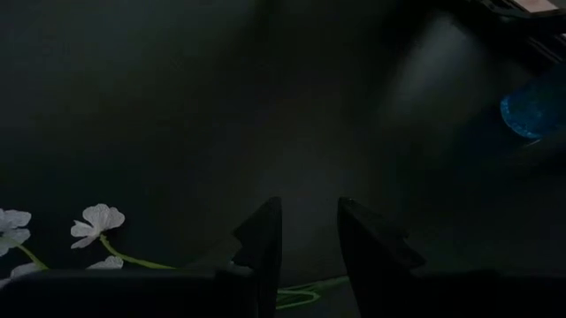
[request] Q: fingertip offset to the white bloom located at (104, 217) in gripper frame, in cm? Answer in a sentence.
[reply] The gripper-frame move from the fingertips to the white bloom located at (104, 217) is 14.6 centimeters to the left, 5.7 centimeters down and 8.9 centimeters forward.
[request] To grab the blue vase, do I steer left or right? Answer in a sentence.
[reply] The lateral correction needed for the blue vase is to the right.
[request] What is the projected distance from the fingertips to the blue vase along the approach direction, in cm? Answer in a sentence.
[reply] Along the gripper's pointing direction, the blue vase lies ahead of the fingertips by 21.1 centimeters.
